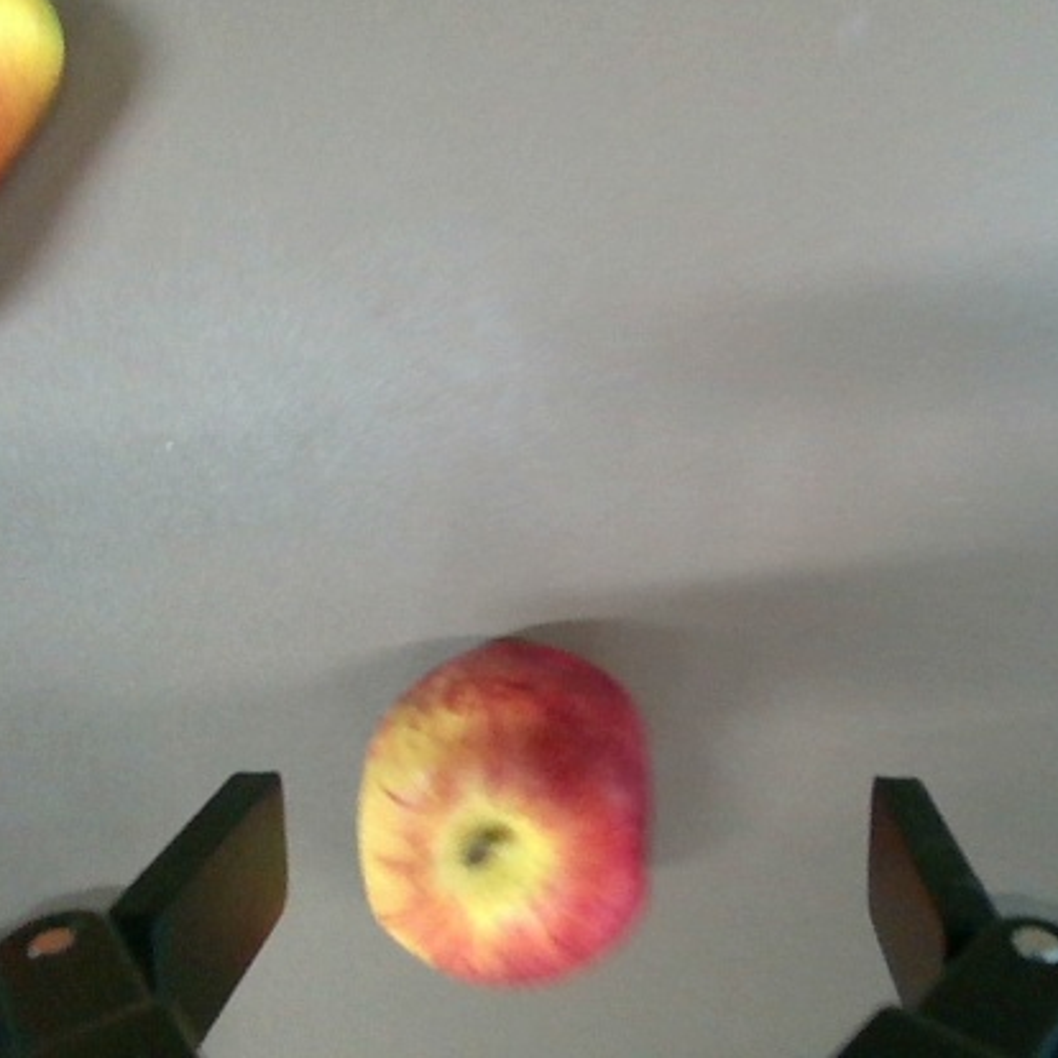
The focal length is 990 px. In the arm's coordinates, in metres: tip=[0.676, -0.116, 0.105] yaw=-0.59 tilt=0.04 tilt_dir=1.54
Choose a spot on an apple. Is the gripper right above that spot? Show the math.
Apple: at (504, 796)
Going straight down, the gripper lands at: (598, 726)
Offset right in the picture ≈ -0.019 m
Offset up in the picture ≈ -0.011 m
Picture right, in the arm's axes = (cos(yaw), sin(yaw)) = (cos(-0.59), sin(-0.59)) = (0.831, -0.556)
Picture up, in the arm's axes = (-sin(yaw), cos(yaw)) = (0.556, 0.831)
Move = offset right · picture right + offset up · picture up = -0.019 · (0.831, -0.556) + (-0.011) · (0.556, 0.831) = (-0.022, 0.001) m
Target = tip + move = (0.676, -0.116) + (-0.022, 0.001) = (0.654, -0.115) m
Distance to move = √((-0.022)² + 0.001²) = 0.022 m
Lined up (within 0.02 m)? 0.022 ≥ 0.02, so no
